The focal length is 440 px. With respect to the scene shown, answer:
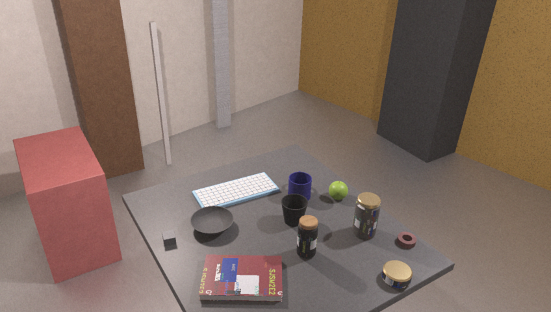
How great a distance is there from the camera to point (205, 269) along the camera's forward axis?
1.279 meters

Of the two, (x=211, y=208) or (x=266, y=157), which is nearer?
(x=211, y=208)

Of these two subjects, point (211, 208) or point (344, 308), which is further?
point (211, 208)

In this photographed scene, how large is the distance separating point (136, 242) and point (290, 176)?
1.416 metres

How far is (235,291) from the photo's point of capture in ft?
3.975

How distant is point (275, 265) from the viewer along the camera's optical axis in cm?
130.0

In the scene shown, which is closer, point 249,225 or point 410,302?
point 249,225

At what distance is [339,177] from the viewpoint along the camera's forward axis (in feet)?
5.747

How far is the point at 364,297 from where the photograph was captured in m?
1.234

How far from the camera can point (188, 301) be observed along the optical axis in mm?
1206

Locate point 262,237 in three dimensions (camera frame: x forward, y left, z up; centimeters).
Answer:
(143.6, 4.4, -26.7)

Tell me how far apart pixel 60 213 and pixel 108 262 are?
440 mm

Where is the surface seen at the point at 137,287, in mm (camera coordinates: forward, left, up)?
(2329, 733, -698)

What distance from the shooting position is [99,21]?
2.677m

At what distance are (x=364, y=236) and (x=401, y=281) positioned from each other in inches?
8.56

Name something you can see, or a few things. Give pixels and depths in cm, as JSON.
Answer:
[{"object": "jar", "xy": [366, 215], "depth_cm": 138.7}, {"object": "block", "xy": [169, 238], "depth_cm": 138.1}, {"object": "cup", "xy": [294, 203], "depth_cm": 152.0}, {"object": "bowl", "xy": [212, 220], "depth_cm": 149.9}]

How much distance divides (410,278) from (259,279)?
0.432 meters

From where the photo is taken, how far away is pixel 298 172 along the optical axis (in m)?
1.631
